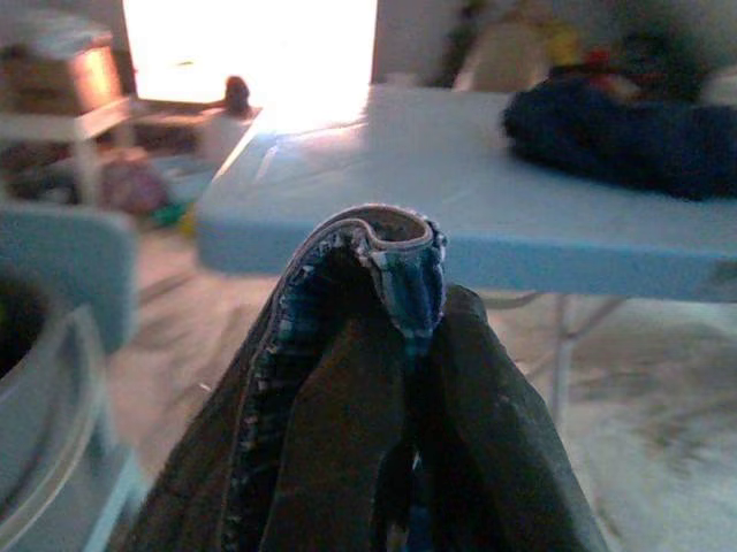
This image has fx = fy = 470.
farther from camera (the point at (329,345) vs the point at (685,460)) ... The point at (685,460)
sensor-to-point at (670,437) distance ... 106 cm
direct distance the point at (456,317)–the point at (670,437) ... 125 cm
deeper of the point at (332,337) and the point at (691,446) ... The point at (691,446)
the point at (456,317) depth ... 7 cm
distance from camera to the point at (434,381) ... 6 cm
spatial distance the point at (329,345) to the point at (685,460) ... 123 cm
